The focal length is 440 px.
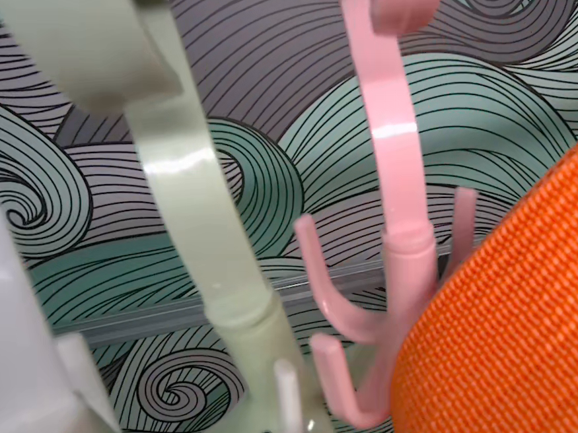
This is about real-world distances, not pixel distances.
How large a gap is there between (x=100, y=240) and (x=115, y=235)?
0.75 inches

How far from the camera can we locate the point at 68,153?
0.601 m

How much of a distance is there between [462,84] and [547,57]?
0.386 ft

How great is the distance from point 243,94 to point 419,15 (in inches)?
20.67

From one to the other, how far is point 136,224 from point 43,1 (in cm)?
58.4

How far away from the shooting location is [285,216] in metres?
0.618

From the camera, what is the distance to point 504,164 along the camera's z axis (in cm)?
57.8

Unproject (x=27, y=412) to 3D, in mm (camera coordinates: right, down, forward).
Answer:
(-36, 27, 75)

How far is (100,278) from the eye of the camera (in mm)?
648

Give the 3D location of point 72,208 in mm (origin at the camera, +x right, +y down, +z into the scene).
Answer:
(-243, -4, 621)

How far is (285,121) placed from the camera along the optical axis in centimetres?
58.0

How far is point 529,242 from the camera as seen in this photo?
2.68 inches

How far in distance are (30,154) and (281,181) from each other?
27.1 cm

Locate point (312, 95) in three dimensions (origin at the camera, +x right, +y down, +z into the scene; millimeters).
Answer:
(35, -136, 568)

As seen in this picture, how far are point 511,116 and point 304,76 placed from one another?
27.4 cm

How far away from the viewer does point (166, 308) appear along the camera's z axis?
654 millimetres

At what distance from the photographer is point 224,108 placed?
0.579 meters

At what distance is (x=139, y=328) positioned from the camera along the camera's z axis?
0.654m
